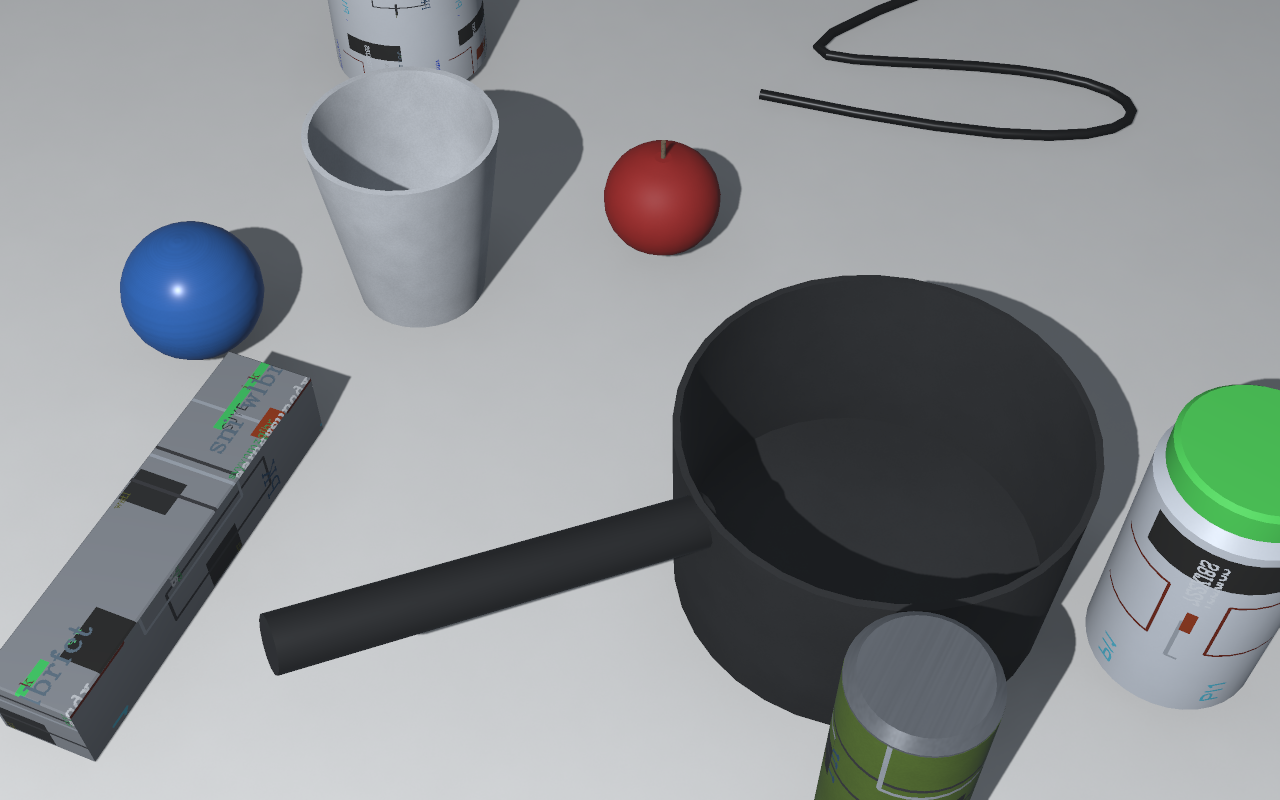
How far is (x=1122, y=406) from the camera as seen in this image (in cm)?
73.9

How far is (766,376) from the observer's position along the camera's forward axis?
690 mm

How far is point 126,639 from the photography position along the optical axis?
61.0 cm

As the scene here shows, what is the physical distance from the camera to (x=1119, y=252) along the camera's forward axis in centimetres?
80.7

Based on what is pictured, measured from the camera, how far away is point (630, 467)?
714 mm

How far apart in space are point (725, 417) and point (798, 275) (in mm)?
135

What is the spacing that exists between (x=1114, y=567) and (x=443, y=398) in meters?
0.319

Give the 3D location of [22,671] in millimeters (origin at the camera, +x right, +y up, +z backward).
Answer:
(-241, -106, -599)

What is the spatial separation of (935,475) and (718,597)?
0.150 m

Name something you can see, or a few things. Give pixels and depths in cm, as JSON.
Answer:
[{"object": "pot", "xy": [818, 481], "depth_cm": 70.4}]

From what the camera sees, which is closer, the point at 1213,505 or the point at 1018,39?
the point at 1213,505

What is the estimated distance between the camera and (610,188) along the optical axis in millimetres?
777

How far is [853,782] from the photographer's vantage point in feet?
1.683

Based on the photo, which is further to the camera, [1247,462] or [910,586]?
[910,586]

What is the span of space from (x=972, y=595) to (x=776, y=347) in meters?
0.137

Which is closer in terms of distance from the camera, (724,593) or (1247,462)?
(1247,462)

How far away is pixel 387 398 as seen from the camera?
2.426ft

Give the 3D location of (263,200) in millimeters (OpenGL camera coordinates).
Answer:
(-203, 108, -828)
